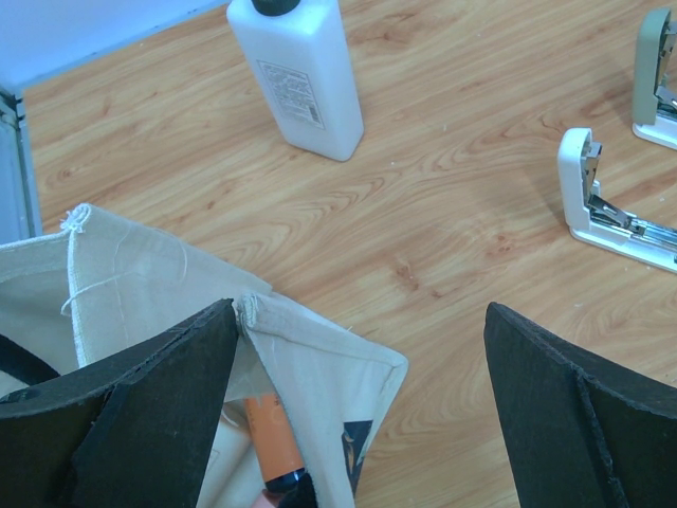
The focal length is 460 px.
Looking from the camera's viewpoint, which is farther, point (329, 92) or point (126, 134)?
point (126, 134)

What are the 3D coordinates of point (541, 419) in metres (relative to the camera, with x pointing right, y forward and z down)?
(0.046, 0.100, 0.037)

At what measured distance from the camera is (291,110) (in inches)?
16.08

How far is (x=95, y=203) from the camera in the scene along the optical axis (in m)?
0.495

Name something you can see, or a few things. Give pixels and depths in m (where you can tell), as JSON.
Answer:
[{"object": "cream cloth bag", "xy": [150, 270]}, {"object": "white bottle", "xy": [298, 74], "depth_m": 0.352}]

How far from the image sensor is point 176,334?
11.1 centimetres

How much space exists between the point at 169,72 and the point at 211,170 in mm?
155

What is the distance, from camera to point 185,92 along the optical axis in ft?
1.738

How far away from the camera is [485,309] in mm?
381

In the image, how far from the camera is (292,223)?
0.444 metres

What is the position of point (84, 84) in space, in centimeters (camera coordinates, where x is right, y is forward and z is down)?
(-30.5, 56.4, -20.4)

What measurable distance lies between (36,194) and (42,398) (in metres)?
0.531

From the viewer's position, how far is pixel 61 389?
7.9 centimetres

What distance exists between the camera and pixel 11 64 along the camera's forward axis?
58.1 cm

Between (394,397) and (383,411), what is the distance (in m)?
0.015

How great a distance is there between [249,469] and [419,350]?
164 mm

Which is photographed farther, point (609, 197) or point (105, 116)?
point (105, 116)

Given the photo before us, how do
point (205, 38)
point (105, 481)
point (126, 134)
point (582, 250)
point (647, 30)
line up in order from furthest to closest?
point (205, 38) → point (126, 134) → point (582, 250) → point (647, 30) → point (105, 481)
